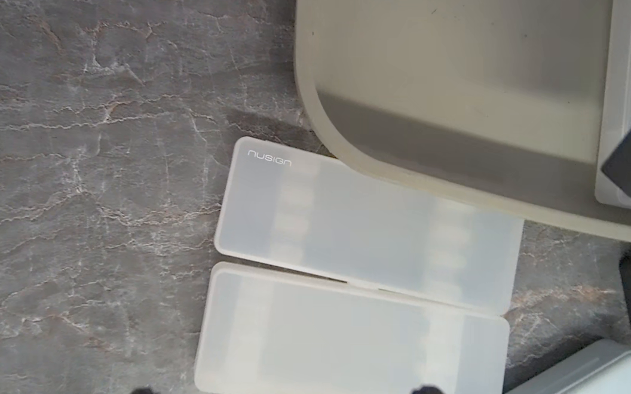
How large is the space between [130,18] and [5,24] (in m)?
0.075

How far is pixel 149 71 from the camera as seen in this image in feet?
0.814

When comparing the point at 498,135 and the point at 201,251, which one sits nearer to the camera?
the point at 201,251

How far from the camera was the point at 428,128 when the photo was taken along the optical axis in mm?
290

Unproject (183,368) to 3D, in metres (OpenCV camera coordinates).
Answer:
(-0.085, 0.102, 0.253)

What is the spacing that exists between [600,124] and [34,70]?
0.400 metres

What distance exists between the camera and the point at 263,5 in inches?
10.47

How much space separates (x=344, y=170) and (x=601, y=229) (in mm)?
151

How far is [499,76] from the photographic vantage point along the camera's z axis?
305 millimetres

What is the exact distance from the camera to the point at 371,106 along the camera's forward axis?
280 mm

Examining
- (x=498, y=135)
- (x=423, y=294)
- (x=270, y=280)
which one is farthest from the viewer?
(x=498, y=135)

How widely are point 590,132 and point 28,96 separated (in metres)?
0.394

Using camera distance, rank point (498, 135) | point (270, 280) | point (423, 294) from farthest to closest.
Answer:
point (498, 135)
point (423, 294)
point (270, 280)

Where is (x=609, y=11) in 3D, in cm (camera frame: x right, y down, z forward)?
(22.3, -13.5, 32.7)

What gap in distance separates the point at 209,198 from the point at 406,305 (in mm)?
141

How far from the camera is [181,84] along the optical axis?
0.253m

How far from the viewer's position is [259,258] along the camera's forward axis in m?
0.241

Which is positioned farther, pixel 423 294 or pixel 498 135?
pixel 498 135

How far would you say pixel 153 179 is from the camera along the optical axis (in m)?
0.248

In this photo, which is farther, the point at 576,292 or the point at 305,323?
the point at 576,292

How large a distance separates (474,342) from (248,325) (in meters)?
0.146

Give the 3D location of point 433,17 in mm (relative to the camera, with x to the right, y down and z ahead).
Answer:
(82, -120, 292)

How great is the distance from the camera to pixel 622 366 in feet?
0.963
